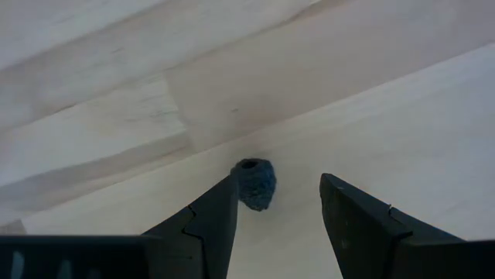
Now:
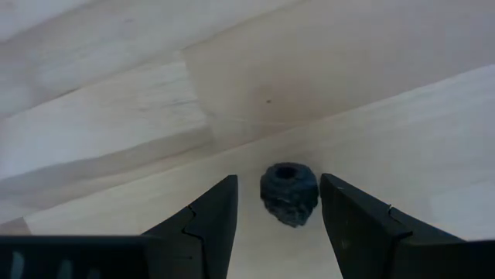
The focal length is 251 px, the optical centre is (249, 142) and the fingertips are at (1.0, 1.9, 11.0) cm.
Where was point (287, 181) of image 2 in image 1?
[249, 171]
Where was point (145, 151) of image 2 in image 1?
[132, 155]
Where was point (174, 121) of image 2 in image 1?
[157, 129]
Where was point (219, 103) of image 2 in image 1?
[195, 113]
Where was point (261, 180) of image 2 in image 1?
[230, 172]
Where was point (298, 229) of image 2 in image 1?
[262, 212]
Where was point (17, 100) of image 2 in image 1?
[19, 114]
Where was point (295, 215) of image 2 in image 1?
[259, 200]
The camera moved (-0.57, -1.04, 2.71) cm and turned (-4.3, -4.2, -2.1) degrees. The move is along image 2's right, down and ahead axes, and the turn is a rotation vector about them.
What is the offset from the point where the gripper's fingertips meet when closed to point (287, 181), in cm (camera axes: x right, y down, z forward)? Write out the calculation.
In image 1: (249, 171)
Lens distortion: small
Without the rotation = (249, 171) rotated by (4.3, 4.2, 2.1) degrees = (267, 152)
Parallax in y = 152 − 181 = -29 px
Pixels from centre = 152 − 142 = 10 px
Depth = (focal length × move down − pixels from centre × move ahead) ÷ parallax = (251 × (-1.04) − 10 × 2.71) ÷ (-29) = (-261.04 − 27.1) ÷ (-29) = -288.14 ÷ (-29) = 9.9 cm
Right of the camera = (x − centre x) × depth ÷ focal length = (287 − 249) × 9.9 ÷ 251 = 1.5 cm
Down from the camera = (y − centre y) × depth ÷ focal length = (181 − 142) × 9.9 ÷ 251 = 1.5 cm
Offset = (right, down, depth) − fingertips = (1.5, 1.5, 9.9) − (1.0, 1.9, 11.0) = (0.5, -0.4, -1.1) cm
Between the fingers? yes
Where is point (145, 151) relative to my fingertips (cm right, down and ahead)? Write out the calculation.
In image 1: (132, 155)
Lens distortion: small
Without the rotation = (132, 155) rotated by (4.3, 4.2, 2.1) degrees = (154, 132)
Parallax in y = 132 − 151 = -19 px
Pixels from centre = 132 − 142 = -10 px
Depth = (focal length × move down − pixels from centre × move ahead) ÷ parallax = (251 × (-1.04) − (-10) × 2.71) ÷ (-19) = (-261.04 − (-27.1)) ÷ (-19) = -233.94 ÷ (-19) = 12.3 cm
Right of the camera = (x − centre x) × depth ÷ focal length = (145 − 249) × 12.3 ÷ 251 = -5.1 cm
Down from the camera = (y − centre y) × depth ÷ focal length = (151 − 142) × 12.3 ÷ 251 = 0.4 cm
Offset = (right, down, depth) − fingertips = (-5.1, 0.4, 12.3) − (1.0, 1.9, 11.0) = (-6.1, -1.5, 1.3) cm
Between the fingers? no
